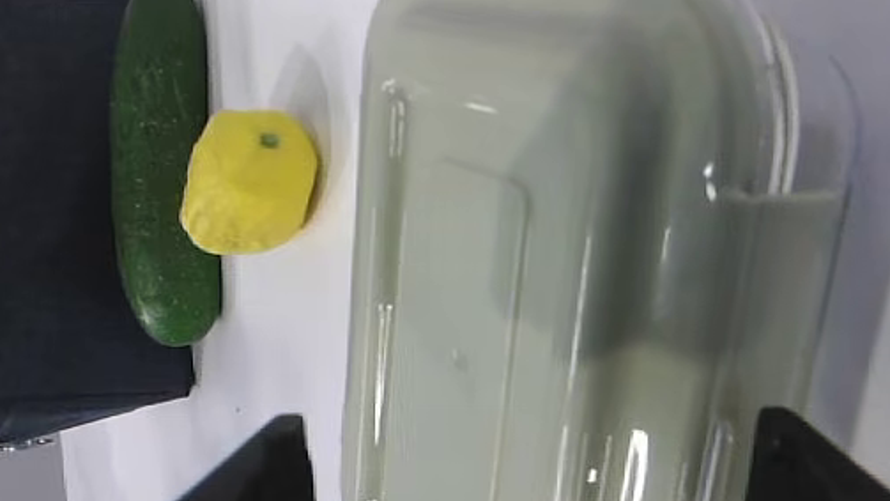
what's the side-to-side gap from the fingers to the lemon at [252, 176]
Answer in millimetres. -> Taken left-right from the claw, the lemon at [252, 176] is located 91 millimetres left.
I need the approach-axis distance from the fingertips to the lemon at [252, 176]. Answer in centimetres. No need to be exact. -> The fingertips would draw even with the lemon at [252, 176] after a forward move of 20 centimetres.
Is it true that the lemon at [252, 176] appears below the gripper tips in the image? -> No.
